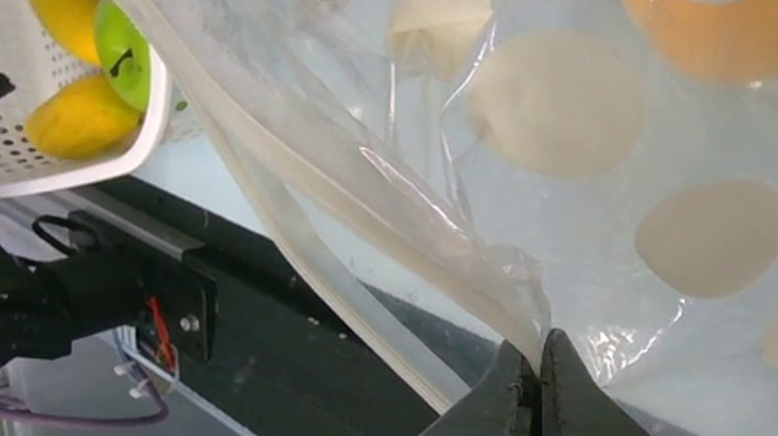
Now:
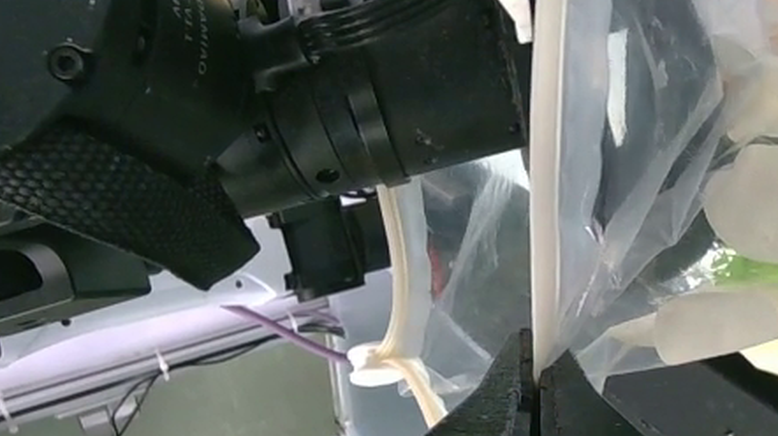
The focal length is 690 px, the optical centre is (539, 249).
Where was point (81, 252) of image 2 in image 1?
out of view
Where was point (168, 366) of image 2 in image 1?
out of view
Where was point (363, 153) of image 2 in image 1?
moved
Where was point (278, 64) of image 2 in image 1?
moved
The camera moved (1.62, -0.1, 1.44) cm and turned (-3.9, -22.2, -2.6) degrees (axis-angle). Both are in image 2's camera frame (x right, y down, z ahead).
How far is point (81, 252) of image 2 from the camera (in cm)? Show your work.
In image 1: out of view, so can't triangulate
Estimated depth ≈ 17.8 cm
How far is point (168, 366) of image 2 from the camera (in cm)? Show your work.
In image 1: out of view, so can't triangulate
Estimated depth ≈ 81.7 cm
